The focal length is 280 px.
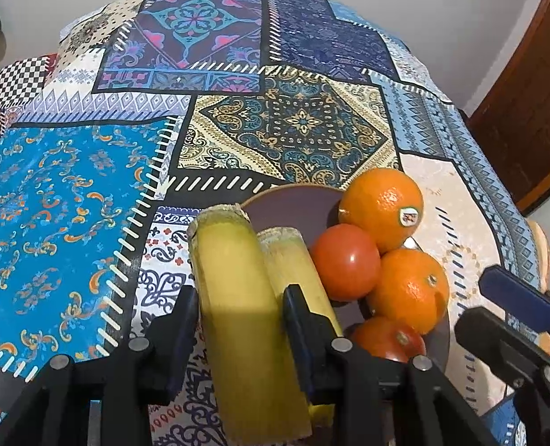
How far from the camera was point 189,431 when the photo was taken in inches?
4.39

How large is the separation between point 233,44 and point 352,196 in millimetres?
261

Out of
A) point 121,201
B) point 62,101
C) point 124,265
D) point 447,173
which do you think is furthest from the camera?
point 447,173

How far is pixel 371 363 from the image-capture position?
6.9cm

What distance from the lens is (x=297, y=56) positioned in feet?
1.019

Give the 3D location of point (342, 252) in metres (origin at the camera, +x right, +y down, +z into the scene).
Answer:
(0.039, 0.017, 0.154)

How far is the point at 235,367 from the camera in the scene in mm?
88

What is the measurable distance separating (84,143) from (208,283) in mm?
223

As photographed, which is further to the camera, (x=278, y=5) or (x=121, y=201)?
(x=278, y=5)

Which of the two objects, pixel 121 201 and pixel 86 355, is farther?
pixel 121 201

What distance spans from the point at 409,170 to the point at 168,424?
12.54 inches

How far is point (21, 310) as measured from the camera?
112 millimetres

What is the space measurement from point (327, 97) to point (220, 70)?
129 mm

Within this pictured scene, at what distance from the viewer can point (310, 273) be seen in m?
0.145

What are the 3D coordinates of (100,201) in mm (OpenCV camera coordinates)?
(-132, -16, 178)

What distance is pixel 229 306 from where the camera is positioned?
103 millimetres

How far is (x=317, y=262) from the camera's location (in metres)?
0.157

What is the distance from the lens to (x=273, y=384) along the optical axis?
8.9 centimetres

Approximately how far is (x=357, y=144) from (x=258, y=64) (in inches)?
6.10

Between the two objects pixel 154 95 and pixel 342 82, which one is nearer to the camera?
pixel 154 95

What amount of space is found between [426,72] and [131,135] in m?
0.528

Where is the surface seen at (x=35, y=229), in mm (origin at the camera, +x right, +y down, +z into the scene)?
(-175, 5, 144)

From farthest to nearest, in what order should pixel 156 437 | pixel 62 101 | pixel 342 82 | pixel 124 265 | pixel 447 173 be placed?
pixel 342 82, pixel 447 173, pixel 62 101, pixel 124 265, pixel 156 437
